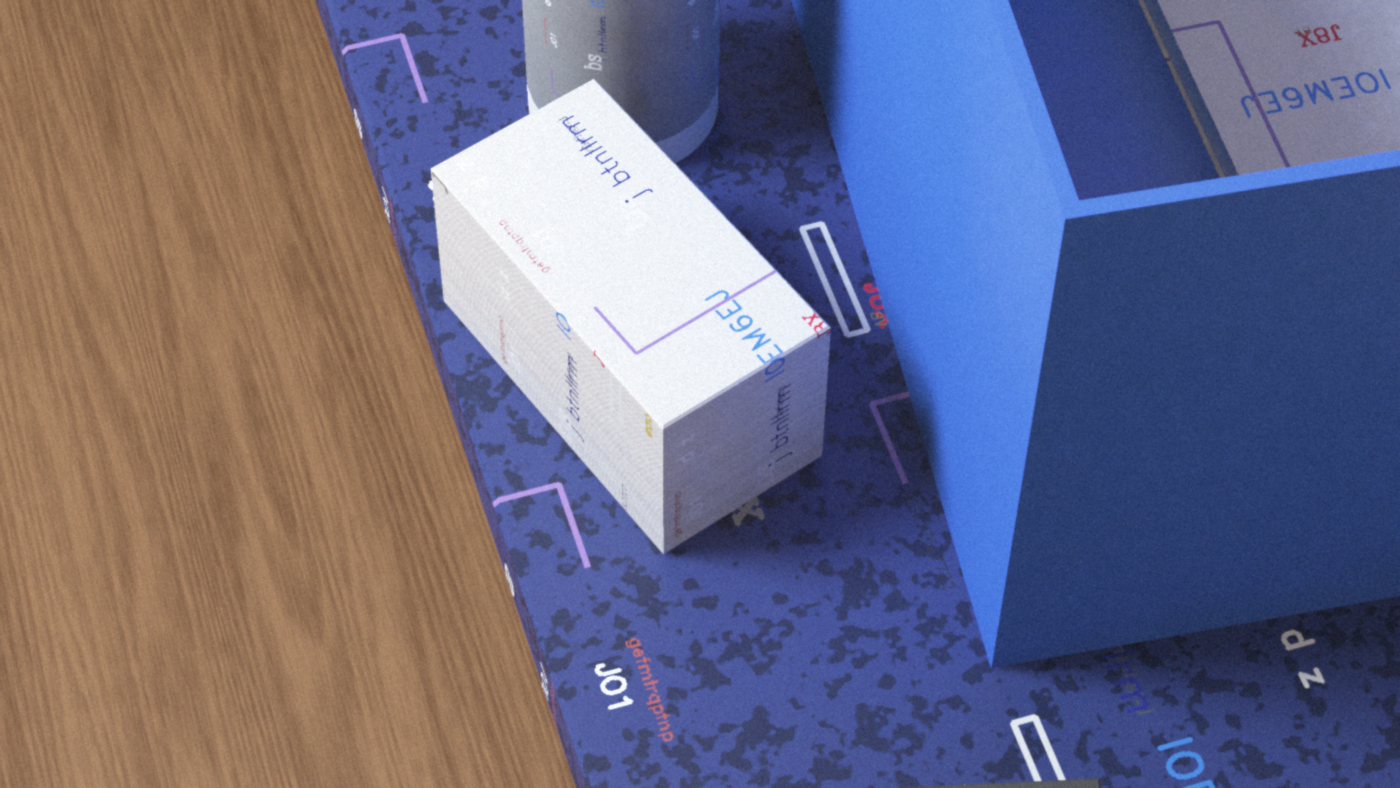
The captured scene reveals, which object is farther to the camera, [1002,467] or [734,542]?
[734,542]

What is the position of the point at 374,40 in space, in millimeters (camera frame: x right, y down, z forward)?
(-114, -124, 1099)

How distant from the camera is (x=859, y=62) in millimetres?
1005

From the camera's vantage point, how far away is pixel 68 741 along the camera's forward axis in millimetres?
1992

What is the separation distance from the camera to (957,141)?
88.1 centimetres

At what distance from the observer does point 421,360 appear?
2167 millimetres

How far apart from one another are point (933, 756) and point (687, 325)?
14.9 centimetres

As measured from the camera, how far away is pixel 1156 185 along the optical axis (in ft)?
3.477

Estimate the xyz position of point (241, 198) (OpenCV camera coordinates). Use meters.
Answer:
(-0.330, -0.141, 2.248)

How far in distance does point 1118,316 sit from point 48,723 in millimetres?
1317

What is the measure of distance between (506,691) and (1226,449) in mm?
1182

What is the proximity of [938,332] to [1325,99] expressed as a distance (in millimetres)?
196

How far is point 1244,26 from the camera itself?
1.080m

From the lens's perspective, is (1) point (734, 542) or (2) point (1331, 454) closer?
(2) point (1331, 454)

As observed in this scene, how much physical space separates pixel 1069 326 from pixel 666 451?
162mm

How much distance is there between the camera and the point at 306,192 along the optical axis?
7.388 feet

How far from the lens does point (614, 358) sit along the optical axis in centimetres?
93.4

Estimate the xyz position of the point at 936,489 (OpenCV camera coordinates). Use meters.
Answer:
(0.075, 0.030, 0.992)

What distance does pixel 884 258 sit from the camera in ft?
3.337

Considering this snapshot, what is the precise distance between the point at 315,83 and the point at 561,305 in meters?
1.403
